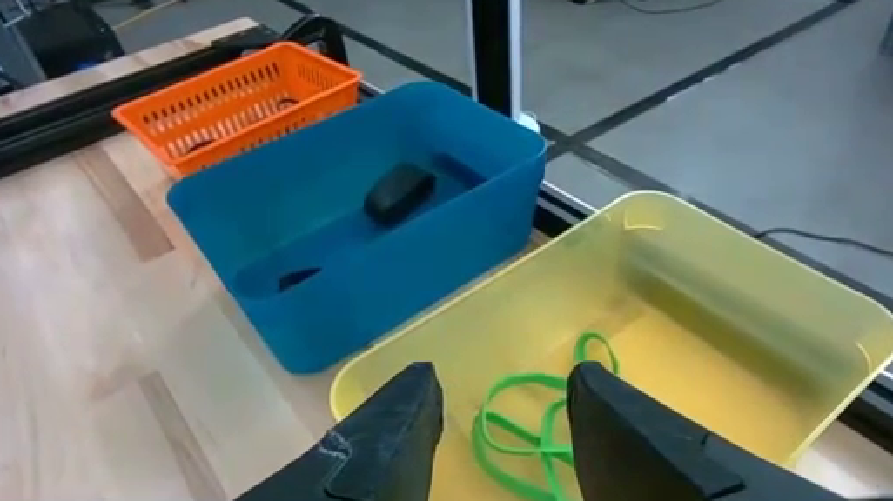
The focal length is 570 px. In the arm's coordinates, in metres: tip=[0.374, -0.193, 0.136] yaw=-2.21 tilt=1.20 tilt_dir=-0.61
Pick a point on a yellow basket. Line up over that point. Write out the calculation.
Yellow basket: pixel (810, 315)
Where the gripper would land: below the image
Gap right in the image ≈ 0.128 m
Gap up in the image ≈ 0.098 m
Image right, in the arm's axes = (cos(yaw), sin(yaw)) = (cos(-2.21), sin(-2.21)) = (-0.597, -0.803)
Image up, in the arm's axes = (-sin(yaw), cos(yaw)) = (0.803, -0.597)
Move = gap right · image right + gap up · image up = 0.128 · (-0.597, -0.803) + 0.098 · (0.803, -0.597) = (0.002, -0.161) m
Goal = tip + move = (0.374, -0.193) + (0.002, -0.161) = (0.376, -0.354) m
Length of the move = √(0.002² + (-0.161)²) = 0.161 m
Lined up before moving (within 0.02 m)? 0.161 ≥ 0.02, so no
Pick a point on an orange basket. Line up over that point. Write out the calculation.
Orange basket: pixel (235, 103)
Where the gripper would land: below the image
Gap right in the image ≈ -0.202 m
Gap up in the image ≈ 0.377 m
Image right, in the arm's axes = (cos(yaw), sin(yaw)) = (cos(-2.21), sin(-2.21)) = (-0.597, -0.803)
Image up, in the arm's axes = (-sin(yaw), cos(yaw)) = (0.803, -0.597)
Move = gap right · image right + gap up · image up = -0.202 · (-0.597, -0.803) + 0.377 · (0.803, -0.597) = (0.423, -0.063) m
Goal = tip + move = (0.374, -0.193) + (0.423, -0.063) = (0.797, -0.256) m
Length of the move = √(0.423² + (-0.063)²) = 0.428 m
Lined up before moving (within 0.02 m)? 0.428 ≥ 0.02, so no
